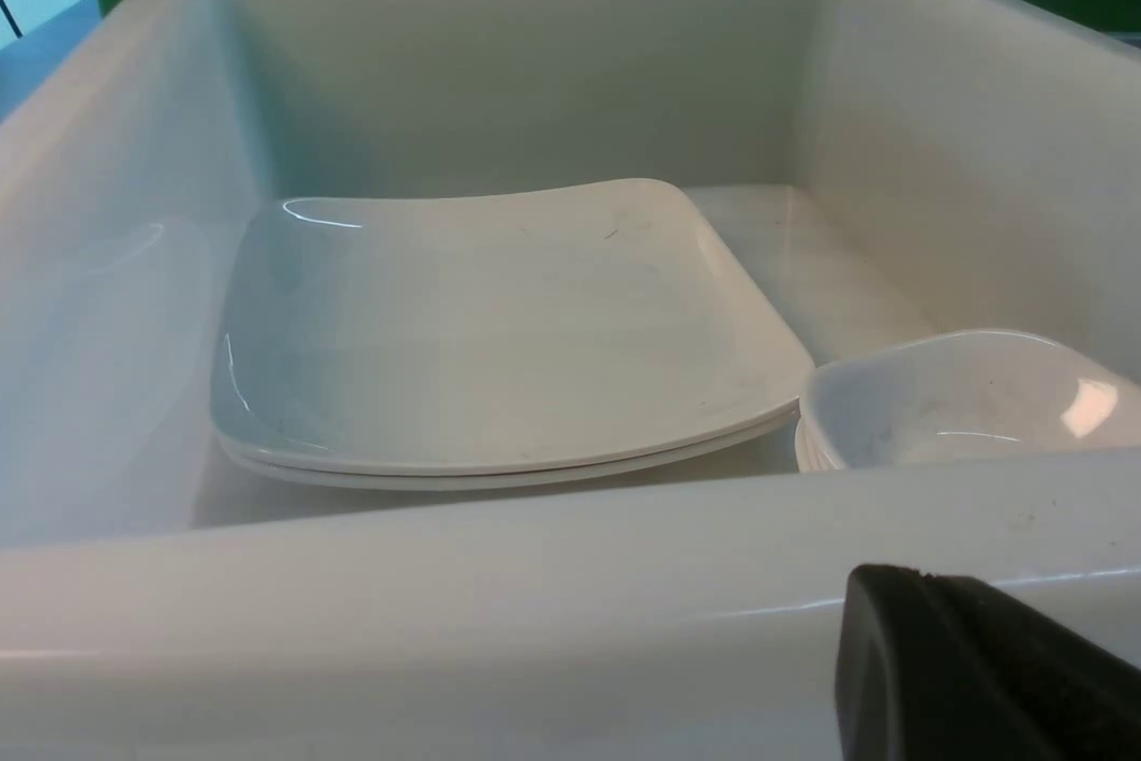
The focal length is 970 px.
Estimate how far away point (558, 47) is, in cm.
55.9
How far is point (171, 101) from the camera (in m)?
0.405
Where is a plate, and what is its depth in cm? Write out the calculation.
Pixel: (513, 333)
Edges: (217, 347), (777, 315)
Size in the image = sqrt((777 - 217)**2 + (347 - 315)**2) = 561 px
Real size ~ 23.3 cm
Distance = focal length * real size / size in the image = 970 * 23.3 / 561 = 40.3 cm
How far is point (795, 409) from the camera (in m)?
0.351
